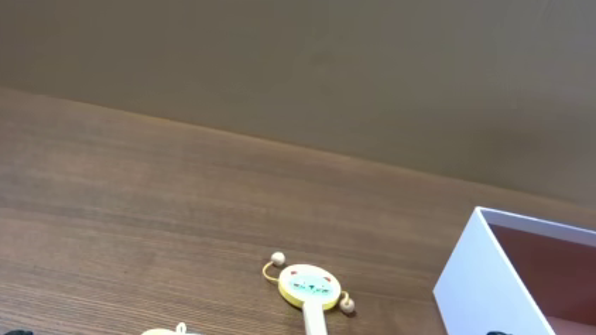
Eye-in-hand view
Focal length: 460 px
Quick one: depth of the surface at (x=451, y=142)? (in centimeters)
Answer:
62.9 centimeters
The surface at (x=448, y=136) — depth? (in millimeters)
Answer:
625 millimeters
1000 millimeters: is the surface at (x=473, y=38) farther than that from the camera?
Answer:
no
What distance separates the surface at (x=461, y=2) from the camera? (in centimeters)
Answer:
55.1 centimeters
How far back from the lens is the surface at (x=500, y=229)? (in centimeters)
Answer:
37.4 centimeters
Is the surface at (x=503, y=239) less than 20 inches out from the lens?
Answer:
yes
